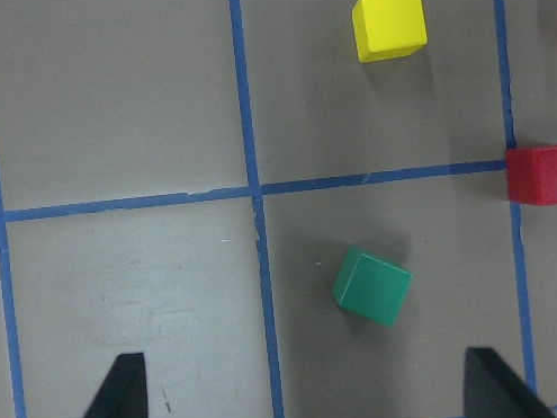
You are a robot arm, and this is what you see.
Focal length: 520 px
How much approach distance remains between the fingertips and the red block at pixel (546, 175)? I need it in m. 0.284
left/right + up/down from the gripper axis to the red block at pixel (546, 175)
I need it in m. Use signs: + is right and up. 0.225, 0.025
